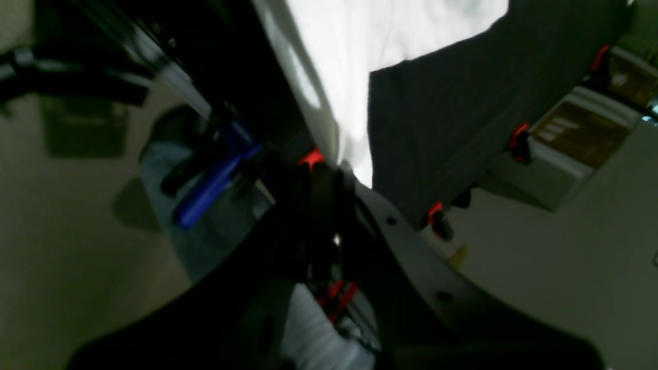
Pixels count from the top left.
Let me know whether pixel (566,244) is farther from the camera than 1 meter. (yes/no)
Yes.
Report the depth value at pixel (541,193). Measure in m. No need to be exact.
1.6 meters.
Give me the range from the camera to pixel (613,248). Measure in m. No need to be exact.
1.5 meters.
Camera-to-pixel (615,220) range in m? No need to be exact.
1.5 meters.
